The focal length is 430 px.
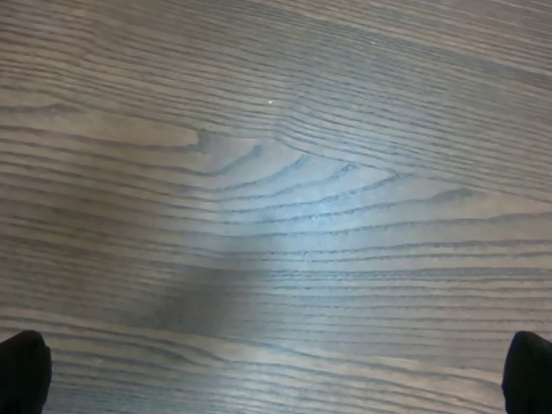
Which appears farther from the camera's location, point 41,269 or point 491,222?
point 491,222

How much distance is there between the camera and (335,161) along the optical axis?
0.279 meters

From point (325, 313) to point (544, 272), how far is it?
0.159m

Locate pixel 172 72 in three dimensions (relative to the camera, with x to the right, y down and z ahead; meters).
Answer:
(-0.064, -0.083, 0.265)

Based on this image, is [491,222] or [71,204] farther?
[491,222]

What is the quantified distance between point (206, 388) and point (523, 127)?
274 millimetres

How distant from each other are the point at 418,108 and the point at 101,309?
0.780ft

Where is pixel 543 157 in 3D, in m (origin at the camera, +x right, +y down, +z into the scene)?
(0.188, -0.035, 0.304)

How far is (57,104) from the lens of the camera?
25.3 centimetres

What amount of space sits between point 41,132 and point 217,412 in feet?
0.647

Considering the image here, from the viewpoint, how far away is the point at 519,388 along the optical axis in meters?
0.083

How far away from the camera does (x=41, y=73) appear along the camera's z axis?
9.94 inches

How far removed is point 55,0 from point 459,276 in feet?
1.015

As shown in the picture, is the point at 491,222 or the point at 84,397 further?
the point at 491,222

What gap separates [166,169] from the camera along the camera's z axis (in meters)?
0.262

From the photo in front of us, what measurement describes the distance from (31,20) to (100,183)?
0.105 m

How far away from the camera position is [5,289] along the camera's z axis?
0.245 m

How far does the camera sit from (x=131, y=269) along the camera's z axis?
25.7 centimetres

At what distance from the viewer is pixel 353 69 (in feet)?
0.930

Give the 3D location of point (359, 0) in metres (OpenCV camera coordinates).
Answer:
(0.056, -0.137, 0.286)

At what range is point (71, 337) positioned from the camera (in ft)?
0.819
